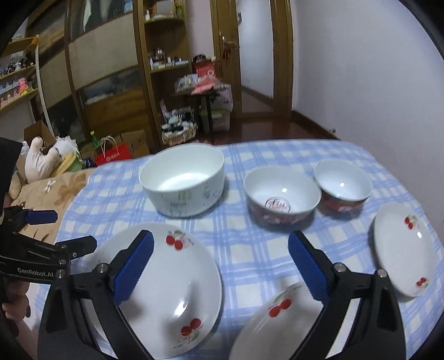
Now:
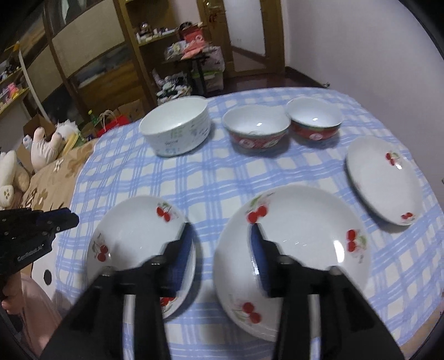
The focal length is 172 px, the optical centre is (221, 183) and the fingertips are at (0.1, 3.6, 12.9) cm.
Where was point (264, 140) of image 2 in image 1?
[292, 217]
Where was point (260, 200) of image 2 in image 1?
[284, 294]
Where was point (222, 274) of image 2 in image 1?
out of view
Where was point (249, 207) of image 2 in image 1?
[272, 303]
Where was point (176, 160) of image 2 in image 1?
[181, 224]
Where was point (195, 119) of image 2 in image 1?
[209, 179]
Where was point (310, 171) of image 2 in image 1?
[336, 250]
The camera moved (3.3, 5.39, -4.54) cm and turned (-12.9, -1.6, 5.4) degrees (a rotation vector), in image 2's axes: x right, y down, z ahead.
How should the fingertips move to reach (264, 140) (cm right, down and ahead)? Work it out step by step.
Same point in image 1: (292, 217)
Lens distortion: too large to triangulate
Depth ≈ 24.2 cm
Right of the camera ≈ 6.4 cm
Down from the camera ≈ -6.5 cm
From the fingertips = (right, down, depth) − fingertips = (6.4, -6.5, 24.2) − (0.1, 3.6, 12.9) = (6.3, -10.1, 11.3) cm
Between the fingers? no
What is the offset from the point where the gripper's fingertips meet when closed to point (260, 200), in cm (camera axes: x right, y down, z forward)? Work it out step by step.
Same point in image 1: (284, 294)
Lens distortion: too large to triangulate
Depth ≈ 20.8 cm
Right of the camera = (x − centre x) × depth / focal length = (260 − 221) × 20.8 / 172 = 4.7 cm
Down from the camera = (y − centre y) × depth / focal length = (200 − 183) × 20.8 / 172 = 2.1 cm
From the fingertips = (right, down, depth) − fingertips = (4.7, 2.1, 20.8) − (0.1, 3.6, 12.9) = (4.6, -1.5, 7.9) cm
Between the fingers? no
